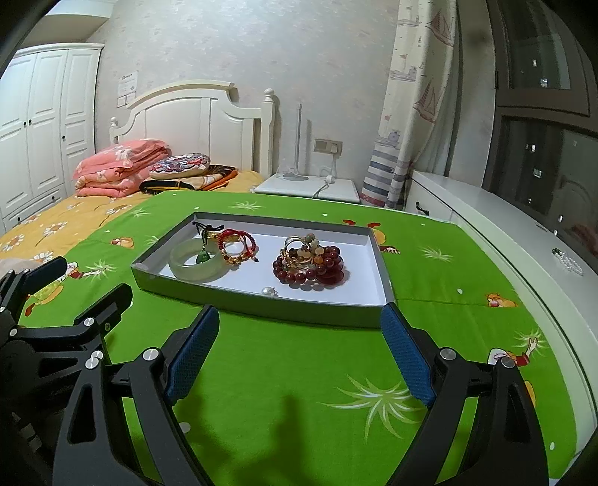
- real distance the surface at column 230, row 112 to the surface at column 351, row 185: 918 mm
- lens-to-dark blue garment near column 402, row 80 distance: can't see any dark blue garment
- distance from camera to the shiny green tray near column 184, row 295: not in the image
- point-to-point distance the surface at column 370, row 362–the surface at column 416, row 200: 799 mm
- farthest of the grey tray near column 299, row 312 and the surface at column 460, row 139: the surface at column 460, row 139
